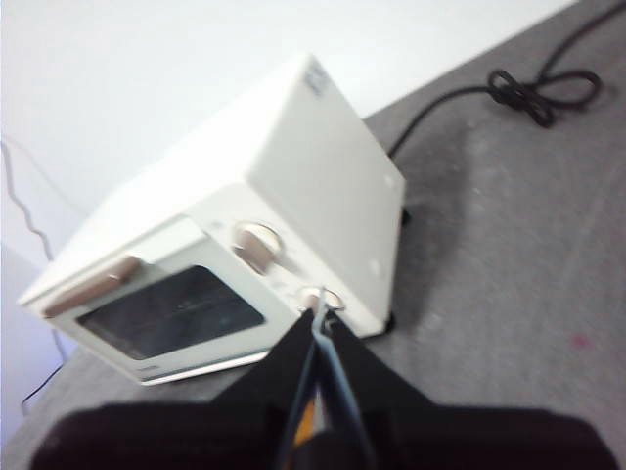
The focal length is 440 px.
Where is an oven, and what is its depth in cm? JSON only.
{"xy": [294, 187], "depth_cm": 32.6}
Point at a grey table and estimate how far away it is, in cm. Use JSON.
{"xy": [509, 295], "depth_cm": 34.8}
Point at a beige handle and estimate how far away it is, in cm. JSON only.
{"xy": [91, 286], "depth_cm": 36.9}
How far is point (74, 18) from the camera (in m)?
0.767
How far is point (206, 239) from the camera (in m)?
0.325
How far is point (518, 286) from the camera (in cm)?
34.9
